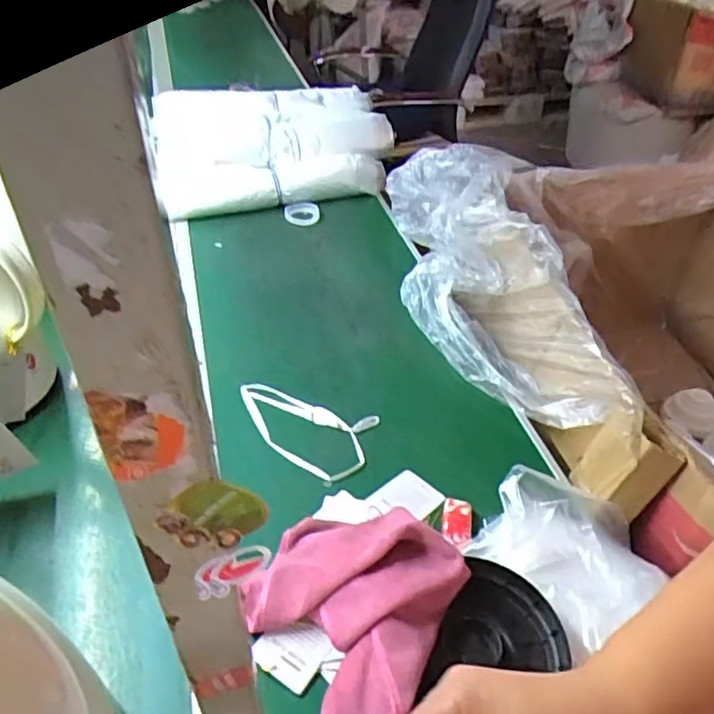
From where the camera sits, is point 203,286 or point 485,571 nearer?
point 485,571

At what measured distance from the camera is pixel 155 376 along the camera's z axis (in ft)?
0.562

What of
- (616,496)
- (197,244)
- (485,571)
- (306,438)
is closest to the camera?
(485,571)

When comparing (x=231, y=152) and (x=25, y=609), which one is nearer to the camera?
(x=25, y=609)

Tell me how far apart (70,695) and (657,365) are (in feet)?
3.532

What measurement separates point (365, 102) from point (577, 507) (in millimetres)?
983

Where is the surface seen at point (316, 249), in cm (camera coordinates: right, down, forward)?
(-6.5, -17.3, 100.1)

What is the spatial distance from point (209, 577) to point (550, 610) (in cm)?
34.8

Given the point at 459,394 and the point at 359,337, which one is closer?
the point at 459,394

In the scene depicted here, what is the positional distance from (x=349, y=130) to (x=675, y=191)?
56.7 cm

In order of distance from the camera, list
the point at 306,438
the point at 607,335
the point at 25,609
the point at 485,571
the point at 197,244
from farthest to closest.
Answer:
the point at 607,335
the point at 197,244
the point at 306,438
the point at 485,571
the point at 25,609

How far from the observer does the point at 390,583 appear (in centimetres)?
47.5

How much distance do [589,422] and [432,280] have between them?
28.2 centimetres

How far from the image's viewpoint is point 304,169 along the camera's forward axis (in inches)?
43.00

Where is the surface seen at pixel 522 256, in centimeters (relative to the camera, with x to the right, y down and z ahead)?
(21.3, -12.9, 79.5)

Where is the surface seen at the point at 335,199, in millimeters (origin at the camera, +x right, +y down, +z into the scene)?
(-38, -279, 1099)

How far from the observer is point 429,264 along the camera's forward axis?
83.2 cm

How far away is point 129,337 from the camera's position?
16.1cm

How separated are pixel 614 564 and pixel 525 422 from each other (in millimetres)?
192

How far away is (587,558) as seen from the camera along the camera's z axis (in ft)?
1.748

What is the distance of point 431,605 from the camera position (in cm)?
48.8

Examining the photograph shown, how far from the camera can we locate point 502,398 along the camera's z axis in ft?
2.310

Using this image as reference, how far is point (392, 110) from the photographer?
1.965 m
